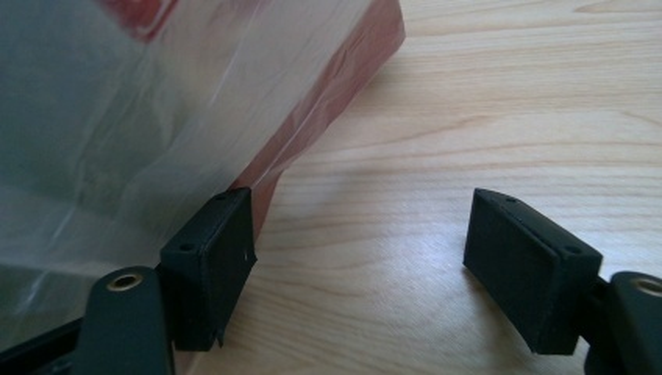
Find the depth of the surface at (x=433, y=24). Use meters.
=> Roughly 0.169 m.
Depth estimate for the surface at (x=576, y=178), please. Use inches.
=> The depth is 4.4 in.
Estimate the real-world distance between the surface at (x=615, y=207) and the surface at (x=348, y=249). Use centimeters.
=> Just about 8.5 cm.
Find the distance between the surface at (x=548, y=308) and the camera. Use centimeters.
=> Somewhere near 6.4 cm.
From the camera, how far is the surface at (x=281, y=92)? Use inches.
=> I'd estimate 3.6 in.
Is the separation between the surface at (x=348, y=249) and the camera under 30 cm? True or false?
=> True.
